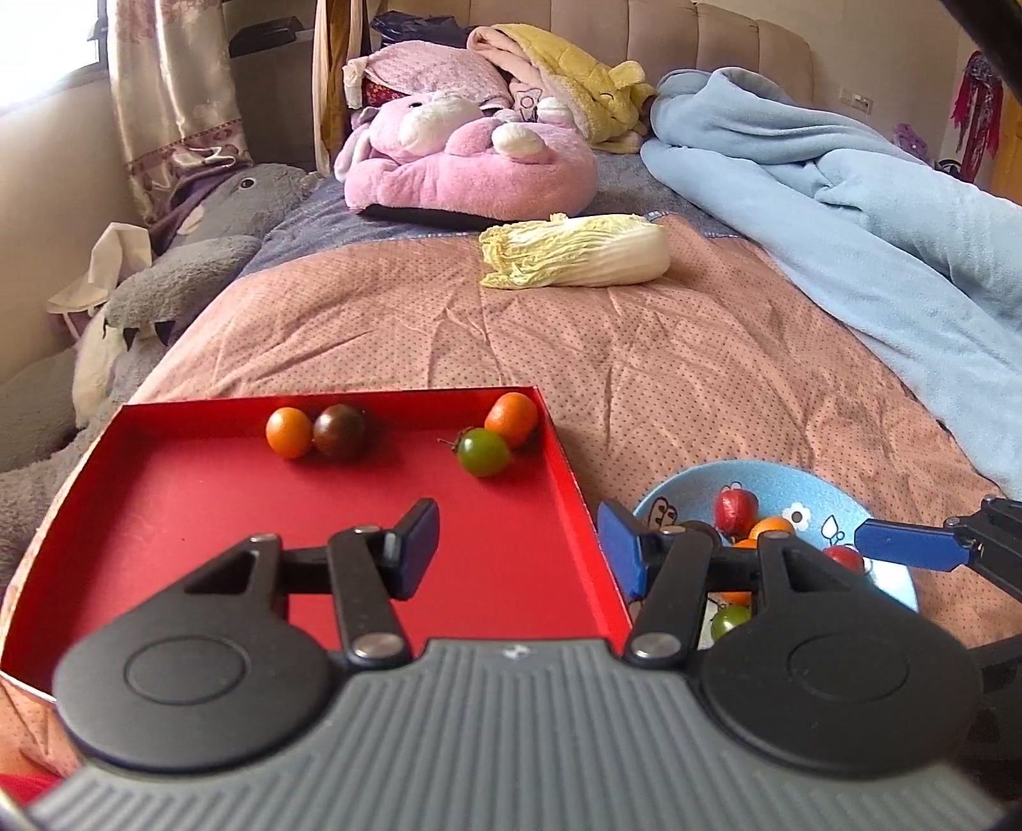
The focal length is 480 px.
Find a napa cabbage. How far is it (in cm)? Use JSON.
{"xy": [575, 259], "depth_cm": 48.1}
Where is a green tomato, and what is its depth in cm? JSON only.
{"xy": [484, 451], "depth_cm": 29.6}
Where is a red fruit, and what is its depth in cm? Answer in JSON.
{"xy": [735, 512], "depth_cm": 26.7}
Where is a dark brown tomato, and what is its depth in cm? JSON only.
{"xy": [340, 432], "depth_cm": 29.1}
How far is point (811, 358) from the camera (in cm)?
42.8
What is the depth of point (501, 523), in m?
0.278
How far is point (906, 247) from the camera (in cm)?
44.3
